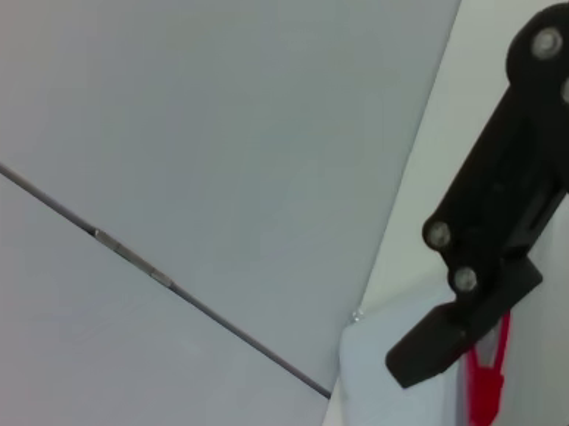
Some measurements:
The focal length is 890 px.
Looking through the camera, the surface at (219, 47) is about 42.8 cm away.
The camera sees the surface at (259, 398) at a depth of 44.1 cm.
In camera coordinates, the surface at (400, 291) has a depth of 47.3 cm.
The scene depth at the surface at (118, 400) is 38.5 cm.
